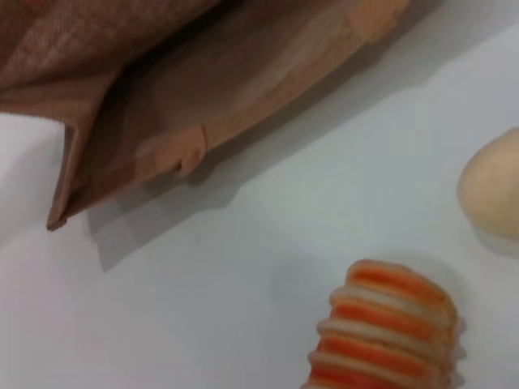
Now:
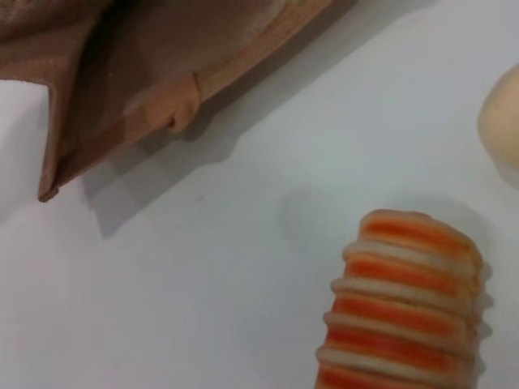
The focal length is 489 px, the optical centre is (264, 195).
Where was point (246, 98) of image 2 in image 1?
[250, 151]
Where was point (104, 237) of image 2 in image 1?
[104, 269]
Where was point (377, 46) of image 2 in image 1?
[372, 115]
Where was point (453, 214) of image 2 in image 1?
[433, 271]
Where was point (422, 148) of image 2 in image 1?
[407, 209]
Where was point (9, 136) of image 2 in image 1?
[19, 169]
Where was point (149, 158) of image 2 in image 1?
[153, 199]
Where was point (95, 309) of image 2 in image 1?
[87, 339]
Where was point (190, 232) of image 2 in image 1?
[186, 271]
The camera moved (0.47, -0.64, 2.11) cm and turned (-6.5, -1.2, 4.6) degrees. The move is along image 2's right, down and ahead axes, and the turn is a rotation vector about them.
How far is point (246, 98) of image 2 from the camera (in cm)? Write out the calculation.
In image 1: (250, 151)
Lens distortion: small
Corrected for the turn = (250, 151) rotated by (6.5, 1.2, -4.6) degrees = (254, 95)
Disparity in x = 254 - 246 = 8 px, too small to triangulate
Estimated depth: about 32.6 cm
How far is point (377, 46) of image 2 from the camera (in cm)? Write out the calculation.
In image 1: (372, 115)
Lens distortion: small
Corrected for the turn = (372, 115) rotated by (6.5, 1.2, -4.6) degrees = (377, 47)
Disparity in y = 47 - 46 = 1 px, too small to triangulate
Estimated depth: about 29.7 cm
